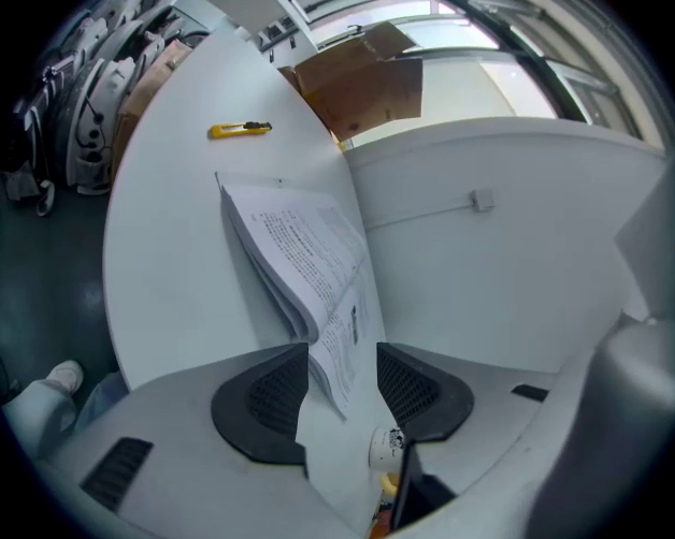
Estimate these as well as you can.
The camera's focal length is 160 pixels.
Length of the straight line joining point 212,261 and the notebook located at 302,247? A rough figure will do.
9 cm
Of the two, point 426,169 and the notebook located at 302,247, which is closest to the camera?
the notebook located at 302,247
From this vantage point, how far off is point 216,318? A rough figure will do.
10 cm
how far between point 413,279 and point 248,328
A rough figure will do.
63 cm
